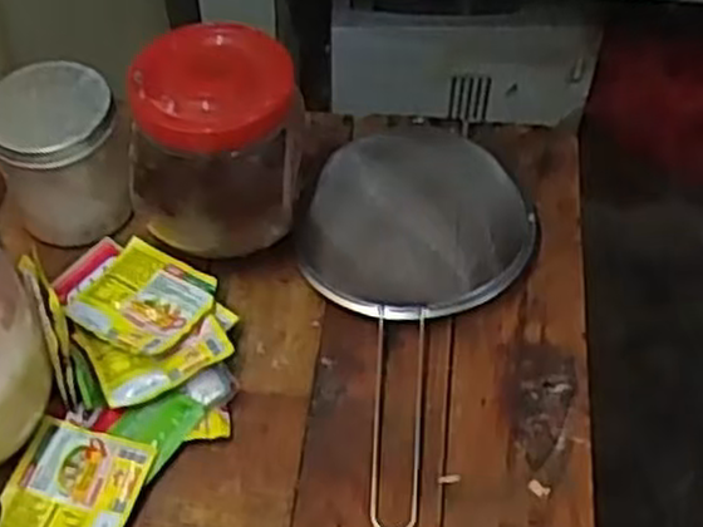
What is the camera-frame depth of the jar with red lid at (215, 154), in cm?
62.6
